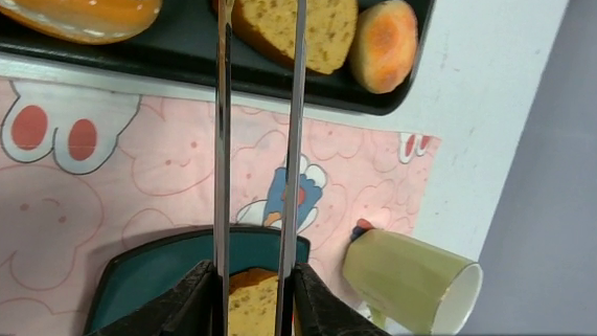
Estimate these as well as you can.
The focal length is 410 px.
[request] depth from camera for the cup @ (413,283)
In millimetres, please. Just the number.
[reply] 349
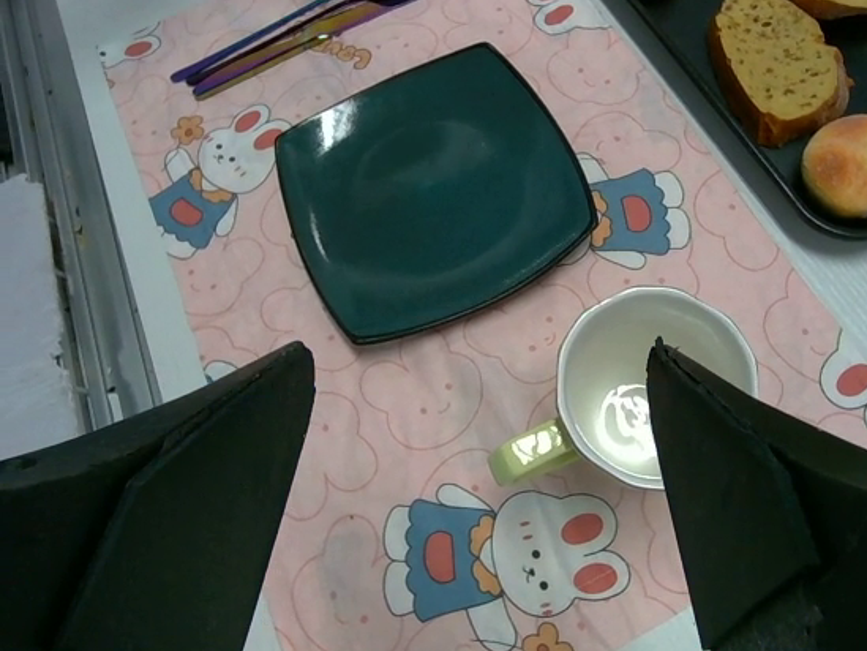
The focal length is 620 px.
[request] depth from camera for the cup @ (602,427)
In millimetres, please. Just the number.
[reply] 277
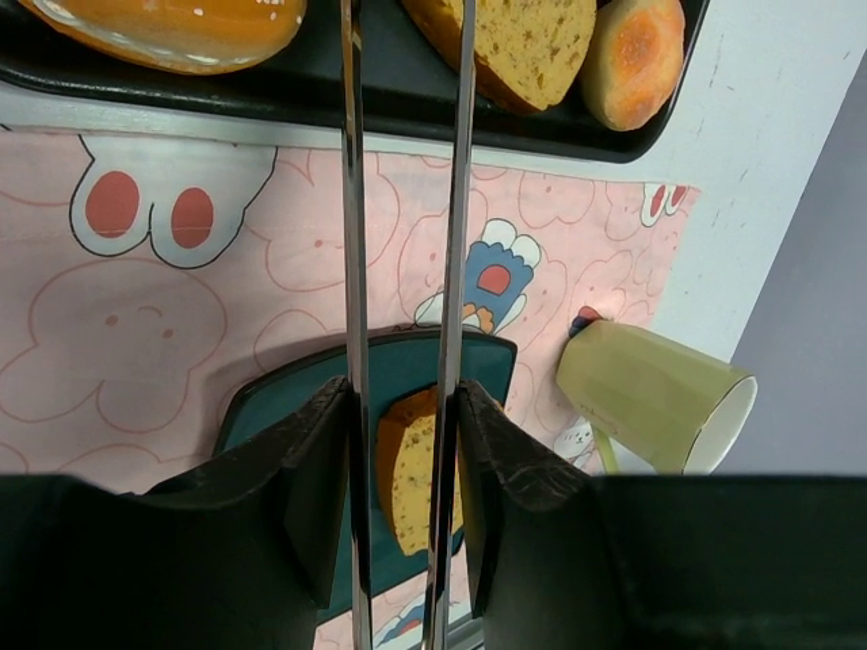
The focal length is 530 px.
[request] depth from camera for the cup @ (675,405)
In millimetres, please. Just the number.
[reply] 315
